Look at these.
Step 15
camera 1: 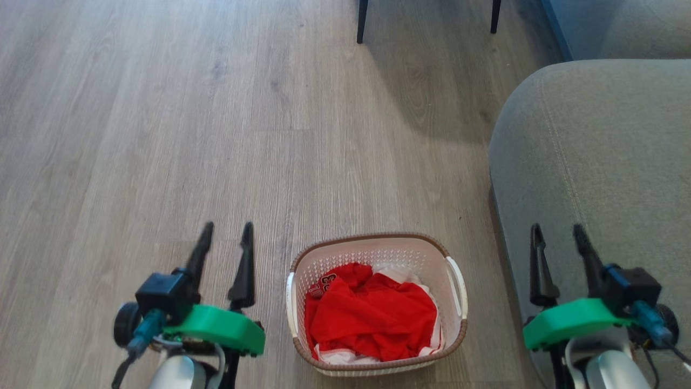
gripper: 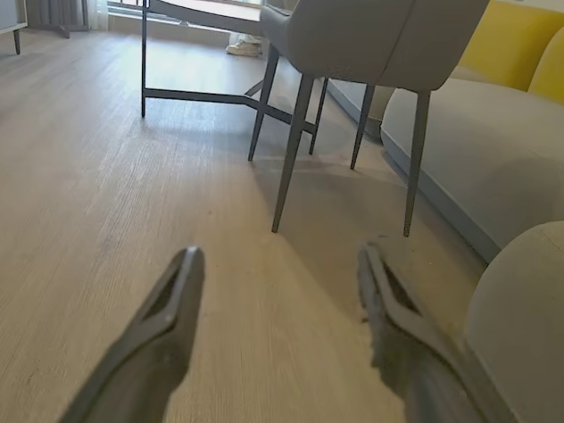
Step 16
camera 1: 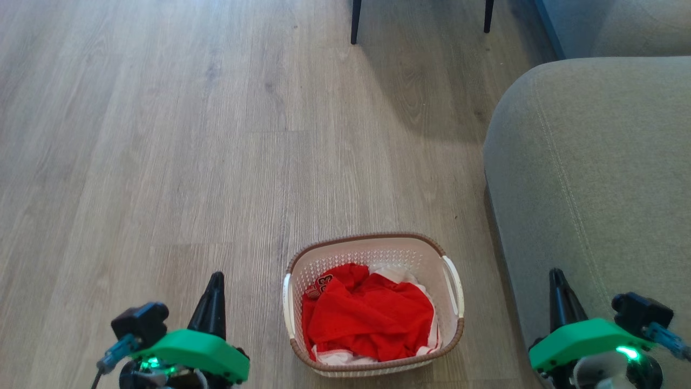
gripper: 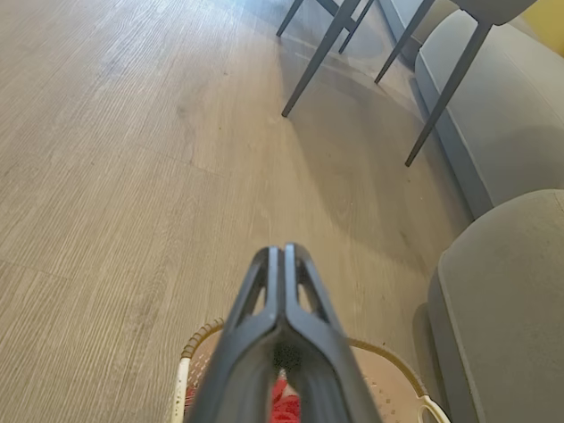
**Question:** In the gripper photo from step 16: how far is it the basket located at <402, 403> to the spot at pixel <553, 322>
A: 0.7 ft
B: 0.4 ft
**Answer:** A: 0.7 ft

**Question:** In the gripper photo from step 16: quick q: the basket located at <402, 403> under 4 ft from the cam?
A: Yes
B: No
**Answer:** A: Yes

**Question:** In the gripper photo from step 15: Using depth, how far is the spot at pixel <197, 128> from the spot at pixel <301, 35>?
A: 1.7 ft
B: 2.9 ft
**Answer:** B: 2.9 ft

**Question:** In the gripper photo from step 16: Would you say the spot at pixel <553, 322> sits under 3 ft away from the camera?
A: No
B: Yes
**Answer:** B: Yes

